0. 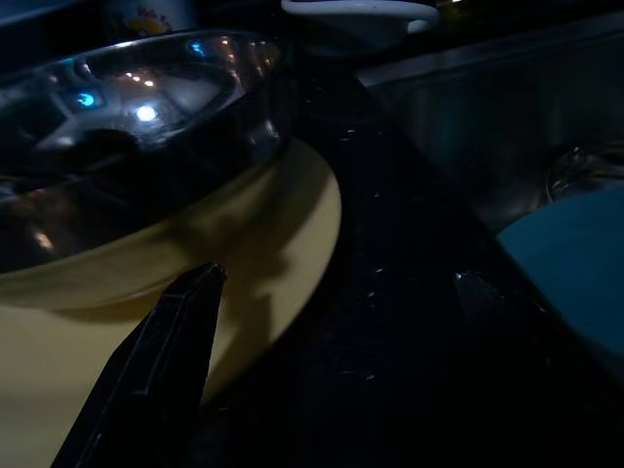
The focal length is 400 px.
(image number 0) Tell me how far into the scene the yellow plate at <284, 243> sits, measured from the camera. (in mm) 163 mm
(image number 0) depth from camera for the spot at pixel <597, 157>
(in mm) 477 mm
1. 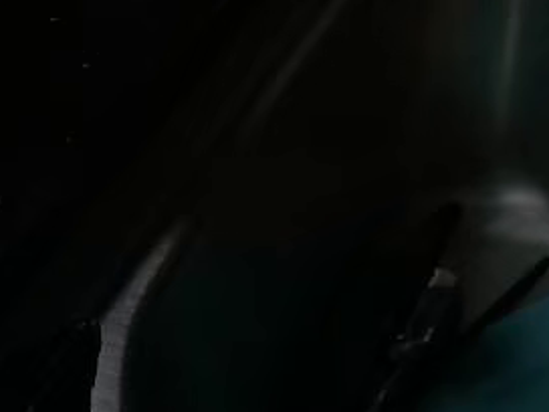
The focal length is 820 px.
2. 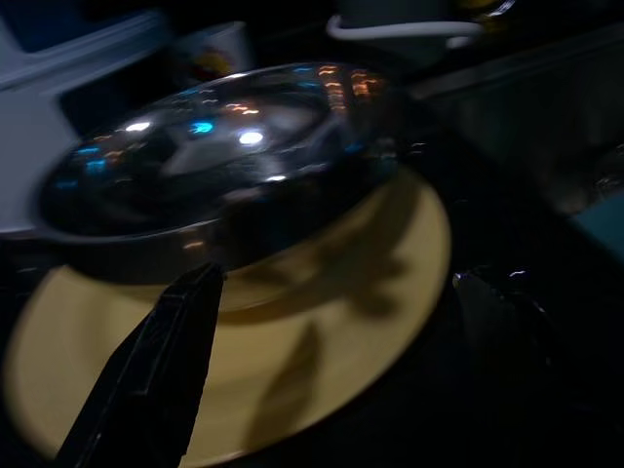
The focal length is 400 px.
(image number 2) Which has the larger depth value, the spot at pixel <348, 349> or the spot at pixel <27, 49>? The spot at pixel <27, 49>
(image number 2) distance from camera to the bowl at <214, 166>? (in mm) 232 mm
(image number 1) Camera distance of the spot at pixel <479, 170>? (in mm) 478 mm
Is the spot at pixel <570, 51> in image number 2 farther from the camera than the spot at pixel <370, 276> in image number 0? Yes
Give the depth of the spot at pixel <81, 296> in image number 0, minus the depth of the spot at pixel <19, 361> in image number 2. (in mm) -43 mm
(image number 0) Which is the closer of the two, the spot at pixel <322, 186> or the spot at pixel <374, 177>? The spot at pixel <322, 186>
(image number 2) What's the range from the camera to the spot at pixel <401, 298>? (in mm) 163 mm
